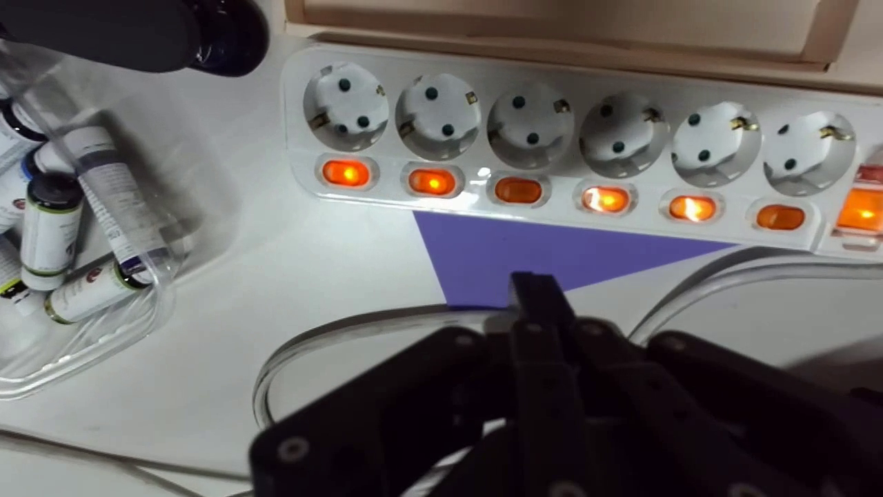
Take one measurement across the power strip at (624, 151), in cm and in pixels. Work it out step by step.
True span ≈ 26.2 cm
Opposite edges: (285, 116), (855, 176)
Span in the image = √((855 - 285)² + (176 - 116)²) = 573 px
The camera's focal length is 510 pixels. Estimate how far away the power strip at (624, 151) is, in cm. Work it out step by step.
Depth = focal length · true span / span in the image = 510 · 26.2 / 573 = 23.3 cm
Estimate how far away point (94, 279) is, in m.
0.294
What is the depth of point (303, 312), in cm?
32.2
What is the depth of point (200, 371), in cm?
34.5
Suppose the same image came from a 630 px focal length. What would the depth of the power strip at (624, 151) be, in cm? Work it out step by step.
Depth = focal length · true span / span in the image = 630 · 26.2 / 573 = 28.8 cm
